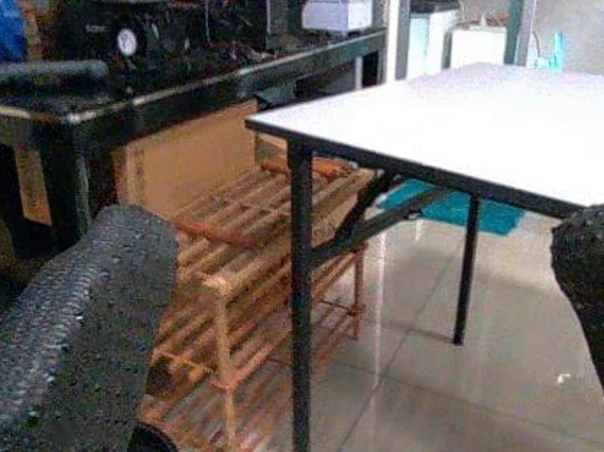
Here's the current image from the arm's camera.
A straight line from the surface at x=208, y=49 to the surface at x=211, y=182 would be 287 mm long.
The z-distance from the camera to the surface at x=16, y=127 is 872 mm.
In this image, the surface at x=211, y=182 is behind the surface at x=239, y=280 by roughly 327 mm.
The depth of the surface at x=278, y=48 is 1255 mm.
The distance from the surface at x=175, y=340 to the surface at x=278, y=48 is 659 mm.
From the surface at x=16, y=127 to the surface at x=194, y=429 it is 635 mm.
The surface at x=208, y=49 lies at roughly 1216 mm from the camera.
